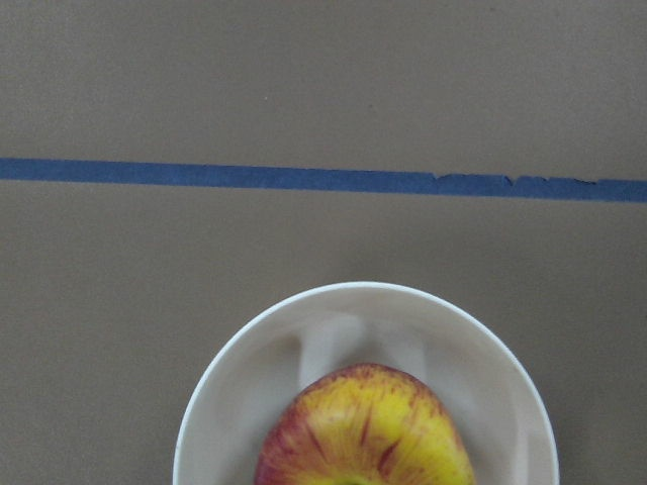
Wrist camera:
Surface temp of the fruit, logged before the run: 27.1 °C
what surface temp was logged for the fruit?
The logged surface temp was 27.1 °C.
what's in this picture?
A red and yellow apple in a white bowl on a brownish-grey surface, with a strip of blue tape running across it.
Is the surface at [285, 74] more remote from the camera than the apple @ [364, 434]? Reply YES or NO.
YES.
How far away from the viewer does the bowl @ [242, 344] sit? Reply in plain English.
The distance from the camera to the bowl @ [242, 344] is 16.0cm.
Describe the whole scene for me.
The camera is looking down at a plain brownish-grey surface with a strip of blue tape across it, its edge torn in places toward the right. Below the tape is a white bowl holding a red and yellow apple, and both are cut off by the bottom of the frame.
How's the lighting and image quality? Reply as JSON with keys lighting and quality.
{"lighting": "dim and soft", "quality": "a bit grainy, but the main objects are clear"}
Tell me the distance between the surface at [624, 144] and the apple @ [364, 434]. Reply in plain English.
The direct distance between the surface at [624, 144] and the apple @ [364, 434] works out to 16.2cm.
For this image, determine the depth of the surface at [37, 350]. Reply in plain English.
The camera depth at the surface at [37, 350] is 19.7cm.
